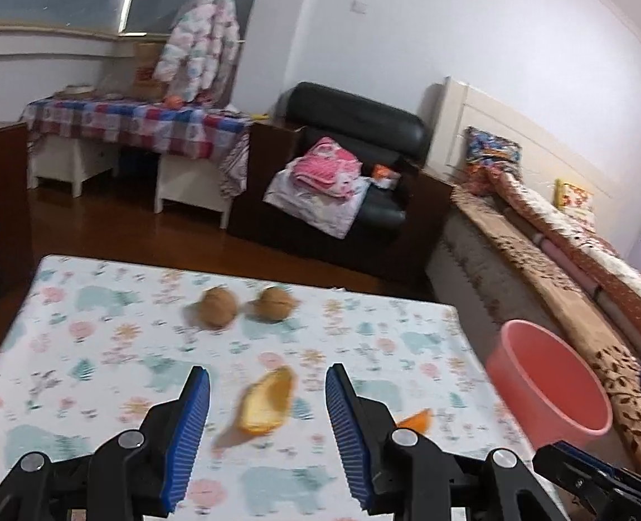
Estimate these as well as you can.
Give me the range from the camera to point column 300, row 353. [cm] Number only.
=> 31.6
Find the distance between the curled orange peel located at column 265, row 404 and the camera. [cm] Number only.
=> 24.2
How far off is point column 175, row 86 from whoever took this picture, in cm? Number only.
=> 145.8
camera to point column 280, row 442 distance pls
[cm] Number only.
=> 22.4
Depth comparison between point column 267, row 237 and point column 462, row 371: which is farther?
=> point column 267, row 237
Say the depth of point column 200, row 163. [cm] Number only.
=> 146.1
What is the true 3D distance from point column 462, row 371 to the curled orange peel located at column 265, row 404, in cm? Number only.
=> 24.4
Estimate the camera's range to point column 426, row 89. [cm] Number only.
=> 188.7
